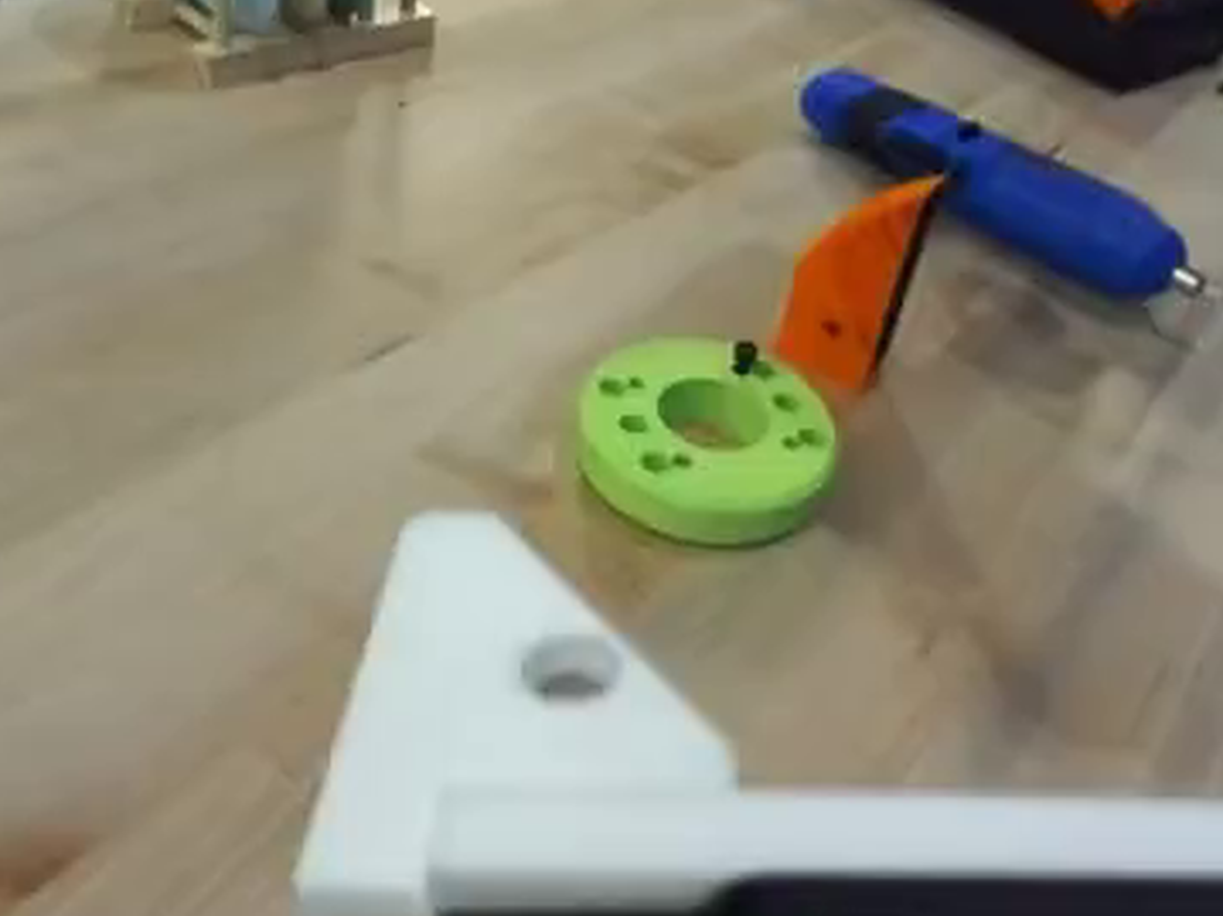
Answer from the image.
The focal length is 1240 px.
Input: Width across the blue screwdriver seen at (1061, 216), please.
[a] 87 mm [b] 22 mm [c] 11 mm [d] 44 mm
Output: [d]
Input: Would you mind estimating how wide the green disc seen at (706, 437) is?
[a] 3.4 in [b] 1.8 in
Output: [a]
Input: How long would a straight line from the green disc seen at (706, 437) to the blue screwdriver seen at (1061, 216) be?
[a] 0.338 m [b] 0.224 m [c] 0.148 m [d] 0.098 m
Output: [b]
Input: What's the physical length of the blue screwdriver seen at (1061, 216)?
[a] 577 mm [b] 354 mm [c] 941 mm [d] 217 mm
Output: [d]
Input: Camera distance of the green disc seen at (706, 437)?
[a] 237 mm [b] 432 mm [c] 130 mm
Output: [b]
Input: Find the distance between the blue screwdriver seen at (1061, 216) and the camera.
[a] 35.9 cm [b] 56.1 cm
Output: [b]
